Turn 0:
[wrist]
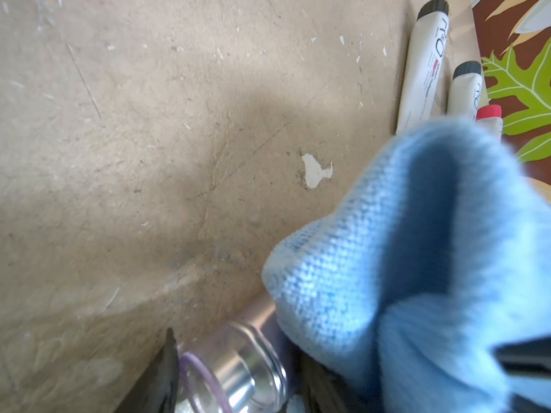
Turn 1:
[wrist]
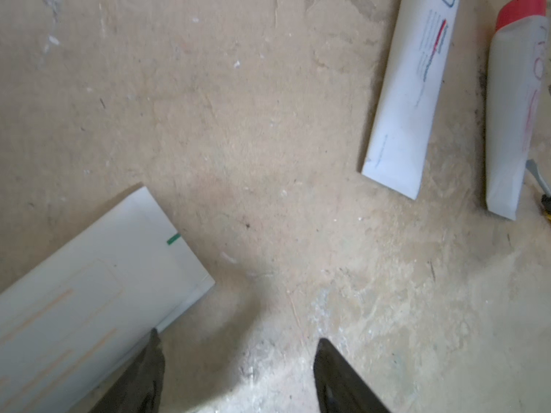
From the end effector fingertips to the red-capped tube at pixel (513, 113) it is 25.7 centimetres.
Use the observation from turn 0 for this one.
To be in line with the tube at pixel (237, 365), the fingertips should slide 0.2 centimetres to the left.
